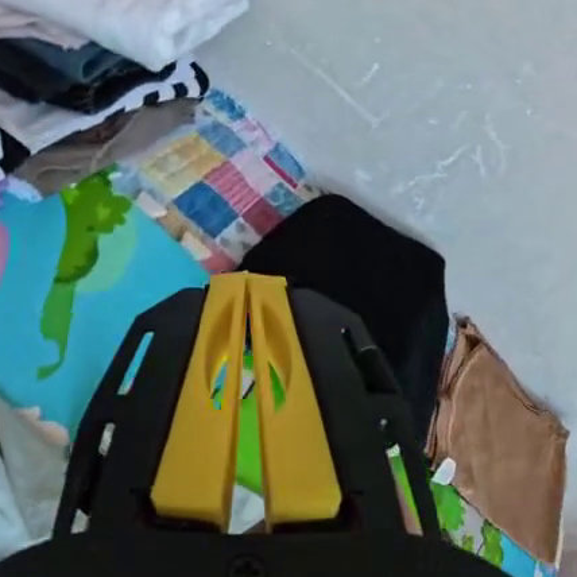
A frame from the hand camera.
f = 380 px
From the lens, point 123,51 is about 12.4 in away.
From the lens, point 397,359 is about 20.9 in away.
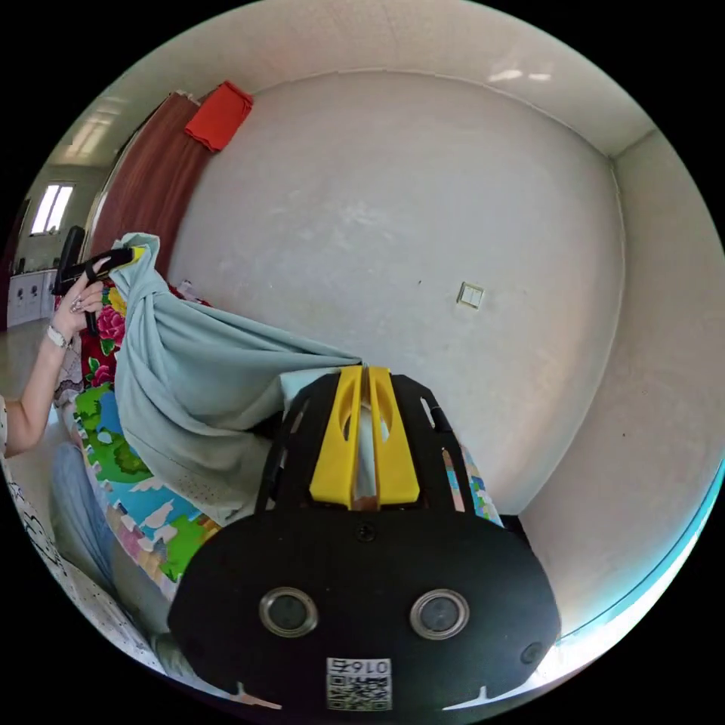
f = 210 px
From the lens, point 375,260 is about 46.5 in away.
From the lens, point 244,216 is about 48.3 in away.
